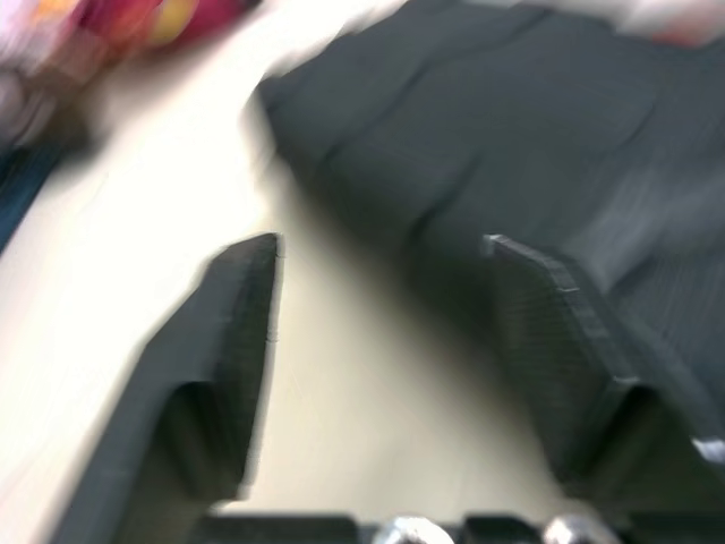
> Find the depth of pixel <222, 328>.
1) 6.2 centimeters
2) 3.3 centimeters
1)
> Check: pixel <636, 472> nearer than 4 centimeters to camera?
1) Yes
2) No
2)
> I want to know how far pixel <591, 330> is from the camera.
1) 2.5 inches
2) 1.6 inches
1)
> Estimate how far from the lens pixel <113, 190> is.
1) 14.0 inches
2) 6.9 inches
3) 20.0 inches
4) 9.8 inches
1)
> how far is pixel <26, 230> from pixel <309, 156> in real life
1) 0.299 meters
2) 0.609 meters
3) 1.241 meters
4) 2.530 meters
1)
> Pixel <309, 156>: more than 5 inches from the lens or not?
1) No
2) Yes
2)
